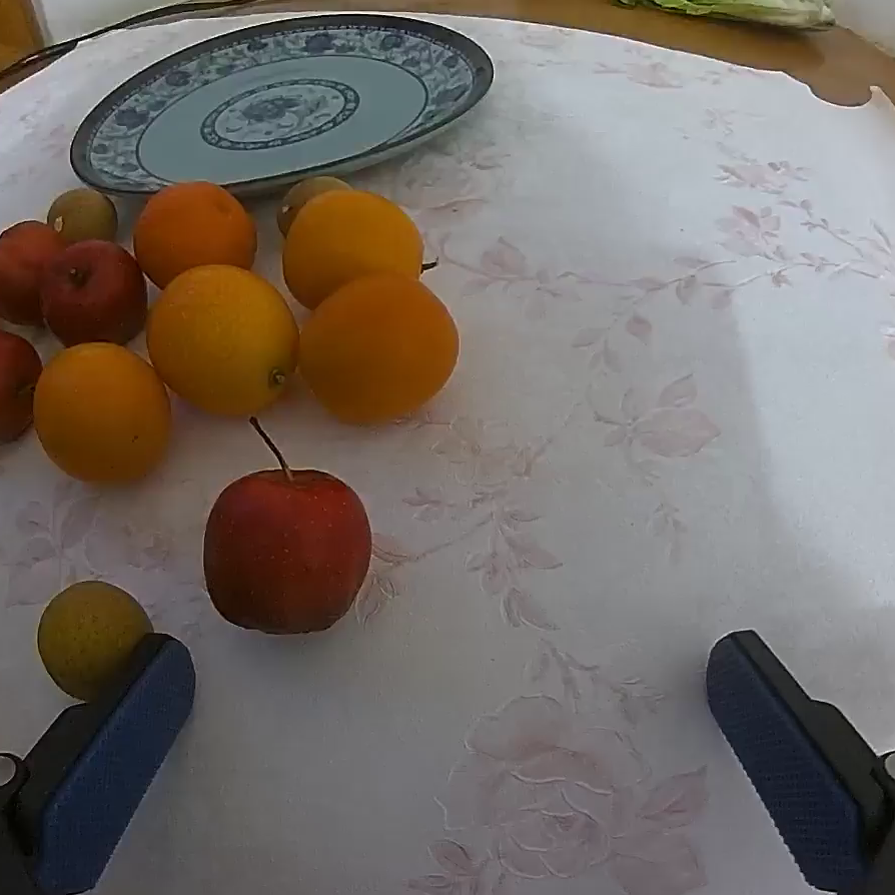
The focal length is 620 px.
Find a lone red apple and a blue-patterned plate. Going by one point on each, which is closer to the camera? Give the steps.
Lone red apple: at (288, 552), depth ≈ 9.9 cm
Blue-patterned plate: at (291, 91), depth ≈ 23.4 cm
Depths: 9.9 < 23.4
Answer: lone red apple
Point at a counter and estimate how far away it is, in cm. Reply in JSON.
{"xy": [752, 391], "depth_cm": 14.8}
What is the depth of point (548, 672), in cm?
11.5
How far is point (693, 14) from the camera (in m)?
0.350
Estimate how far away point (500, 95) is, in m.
0.237
